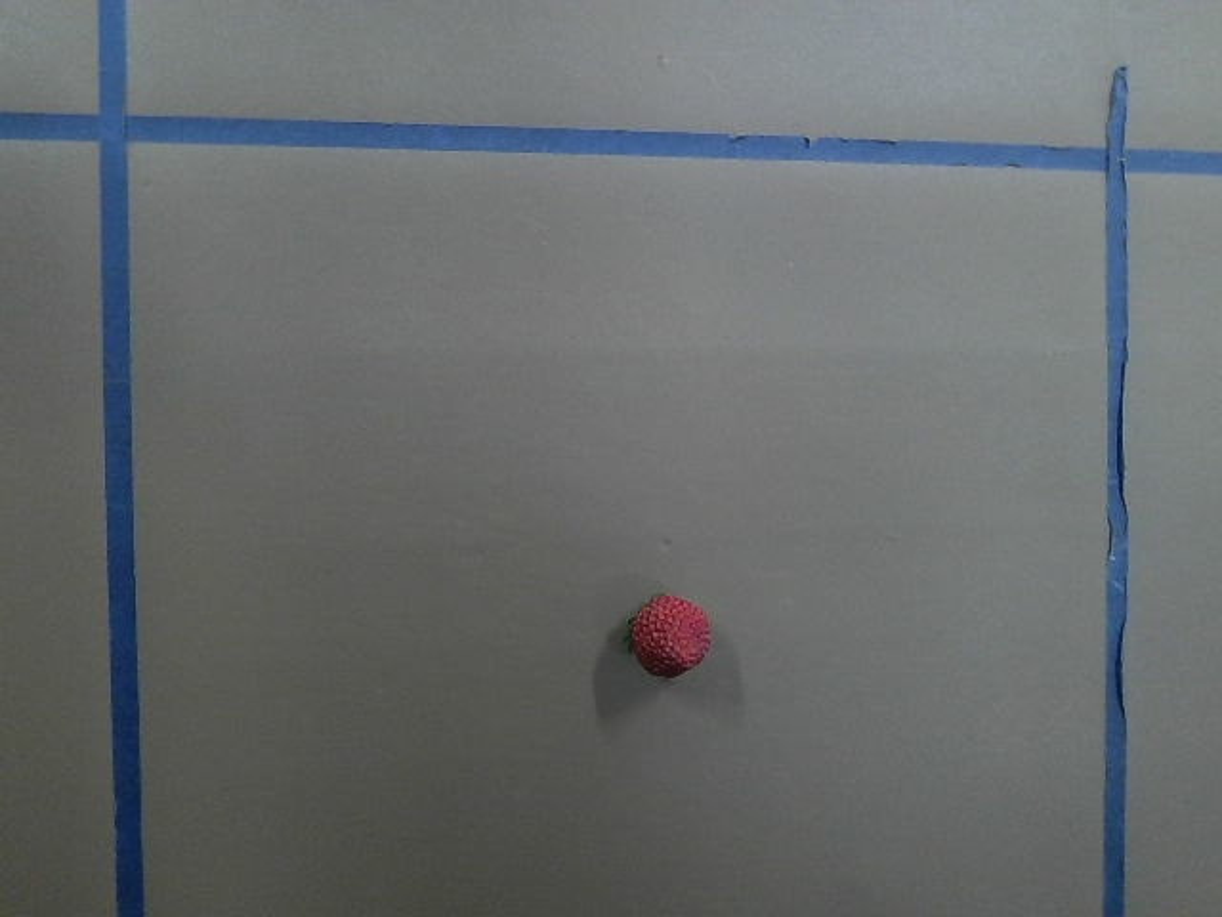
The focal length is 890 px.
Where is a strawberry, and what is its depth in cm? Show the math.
Position in the image: (669, 639)
Edges: (641, 664), (698, 608)
Size in the image = √((698 − 641)² + (664 − 608)²) = 80 px
Real size ≈ 3.0 cm
Distance from the camera = focal length × real size ÷ size in the image = 890 × 3.0 ÷ 80 = 33.4 cm
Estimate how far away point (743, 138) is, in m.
0.355
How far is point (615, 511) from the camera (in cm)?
35.1
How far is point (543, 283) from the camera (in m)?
0.346
